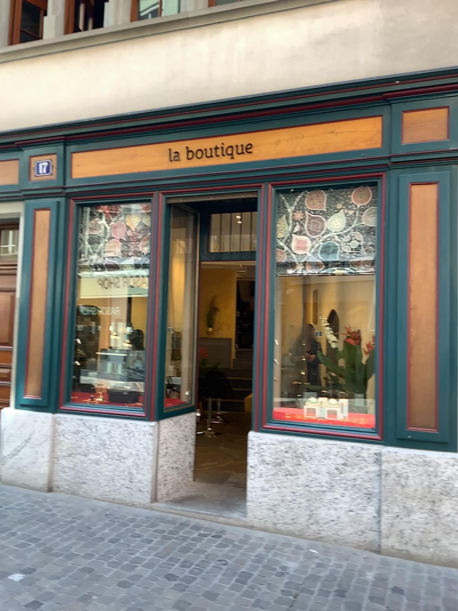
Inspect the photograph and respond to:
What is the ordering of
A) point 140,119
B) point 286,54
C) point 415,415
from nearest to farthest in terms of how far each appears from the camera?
point 415,415 < point 286,54 < point 140,119

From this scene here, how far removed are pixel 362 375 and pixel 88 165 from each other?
3.35 metres

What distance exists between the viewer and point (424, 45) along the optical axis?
3932 mm

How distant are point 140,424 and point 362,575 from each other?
2205mm

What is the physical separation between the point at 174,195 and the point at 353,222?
163 centimetres

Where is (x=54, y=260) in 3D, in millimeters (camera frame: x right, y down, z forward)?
(-1714, -426, 4984)

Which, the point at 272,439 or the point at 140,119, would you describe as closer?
the point at 272,439

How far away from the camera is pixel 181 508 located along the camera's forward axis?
14.4 ft

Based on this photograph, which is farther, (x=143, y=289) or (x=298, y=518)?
(x=143, y=289)

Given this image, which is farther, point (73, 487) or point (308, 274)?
point (73, 487)

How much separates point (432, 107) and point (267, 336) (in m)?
2.17

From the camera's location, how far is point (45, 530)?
3.88m

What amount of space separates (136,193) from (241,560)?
3.25m

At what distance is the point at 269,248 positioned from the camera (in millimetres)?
4289

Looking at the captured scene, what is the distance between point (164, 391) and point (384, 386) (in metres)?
2.05

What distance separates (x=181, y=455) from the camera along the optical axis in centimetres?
475

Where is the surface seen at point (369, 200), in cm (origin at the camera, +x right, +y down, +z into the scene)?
(113, -83, 411)

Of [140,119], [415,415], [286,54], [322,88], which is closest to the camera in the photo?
[415,415]

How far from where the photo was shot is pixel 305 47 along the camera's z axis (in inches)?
169

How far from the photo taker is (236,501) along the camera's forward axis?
4.54 m

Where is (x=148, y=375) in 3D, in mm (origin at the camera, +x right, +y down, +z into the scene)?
(-756, 653, 4688)

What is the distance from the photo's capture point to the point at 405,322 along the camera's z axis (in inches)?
151

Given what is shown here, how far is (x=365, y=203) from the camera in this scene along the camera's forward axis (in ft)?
13.6
